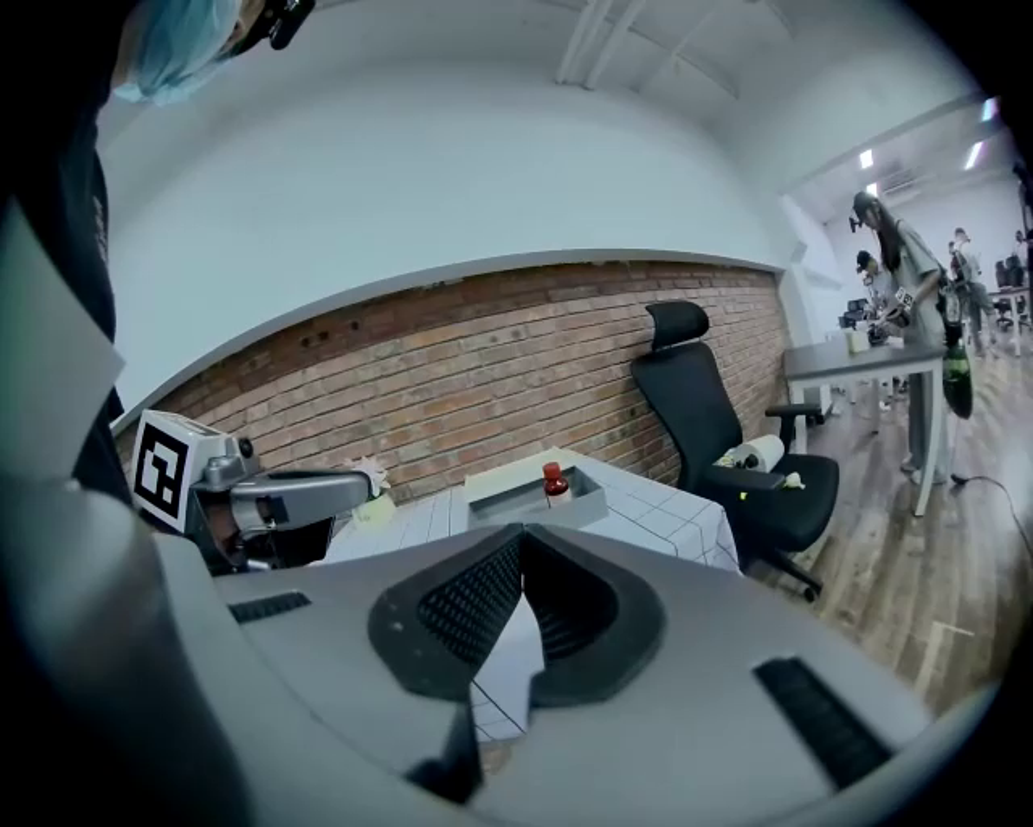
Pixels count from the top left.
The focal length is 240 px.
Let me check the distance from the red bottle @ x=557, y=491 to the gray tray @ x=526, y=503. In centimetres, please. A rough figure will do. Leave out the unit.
13
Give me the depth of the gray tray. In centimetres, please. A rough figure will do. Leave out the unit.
51
